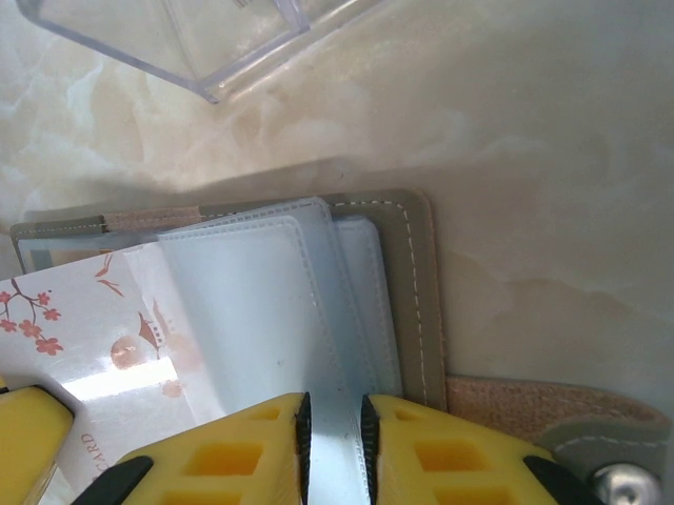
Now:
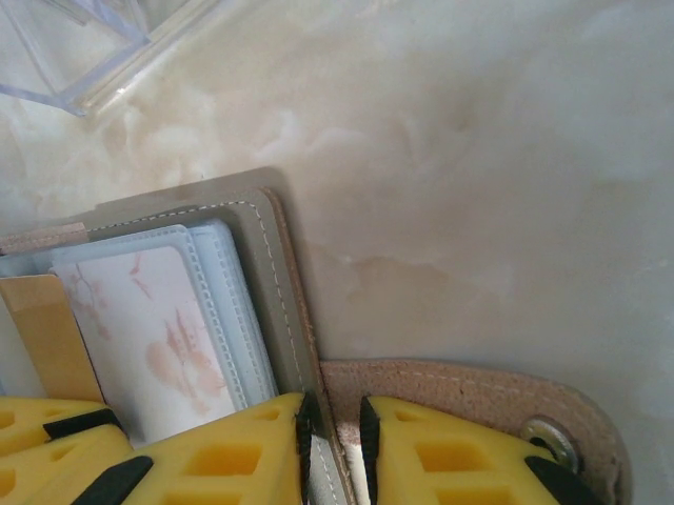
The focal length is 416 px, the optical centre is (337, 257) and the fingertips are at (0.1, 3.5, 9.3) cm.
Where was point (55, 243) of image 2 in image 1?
[162, 225]
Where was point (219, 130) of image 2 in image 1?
[370, 127]
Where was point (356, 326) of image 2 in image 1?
[501, 347]
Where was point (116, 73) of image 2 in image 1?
[263, 60]
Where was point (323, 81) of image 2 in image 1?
[511, 82]
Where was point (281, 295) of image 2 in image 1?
[418, 303]
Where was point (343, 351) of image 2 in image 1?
[480, 370]
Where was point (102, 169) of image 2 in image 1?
[227, 159]
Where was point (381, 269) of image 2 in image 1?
[544, 293]
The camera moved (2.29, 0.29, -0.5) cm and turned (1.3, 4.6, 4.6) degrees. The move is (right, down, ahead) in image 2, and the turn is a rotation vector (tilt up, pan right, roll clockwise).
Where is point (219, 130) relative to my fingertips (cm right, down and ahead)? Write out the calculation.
In image 1: (370, 127)
Lens distortion: small
Corrected for the turn = (370, 127) rotated by (-1.3, -4.6, -4.6) degrees = (326, 137)
Parallax in x = 326 - 219 = 107 px
Pixels from centre = 326 - 337 = -11 px
Depth = (focal length · move right - pixels from centre · move ahead) / parallax = (416 · 2.29 - (-11) · (-0.5)) / 107 = (952.64 - 5.5) / 107 = 947.14 / 107 = 8.9 cm
Right of the camera = (x - centre x) · depth / focal length = (219 - 337) · 8.9 / 416 = -2.5 cm
Down from the camera = (y - centre y) · depth / focal length = (130 - 257) · 8.9 / 416 = -2.7 cm
Offset = (right, down, depth) - fingertips = (-2.5, -2.7, 8.9) - (0.1, 3.5, 9.3) = (-2.6, -6.2, -0.4) cm
Would closing now pinch that exact spot? no
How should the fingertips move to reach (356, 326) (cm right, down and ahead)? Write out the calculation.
In image 1: (501, 347)
Lens distortion: small
Corrected for the turn = (501, 347) rotated by (-1.3, -4.6, -4.6) degrees = (471, 342)
Parallax in x = 471 - 356 = 115 px
Pixels from centre = 471 - 337 = 134 px
Depth = (focal length · move right - pixels from centre · move ahead) / parallax = (416 · 2.29 - 134 · (-0.5)) / 115 = (952.64 - (-67)) / 115 = 1019.64 / 115 = 8.9 cm
Right of the camera = (x - centre x) · depth / focal length = (356 - 337) · 8.9 / 416 = 0.4 cm
Down from the camera = (y - centre y) · depth / focal length = (326 - 257) · 8.9 / 416 = 1.5 cm
Offset = (right, down, depth) - fingertips = (0.4, 1.5, 8.9) - (0.1, 3.5, 9.3) = (0.3, -2.0, -0.4) cm
Would closing now pinch that exact spot? no
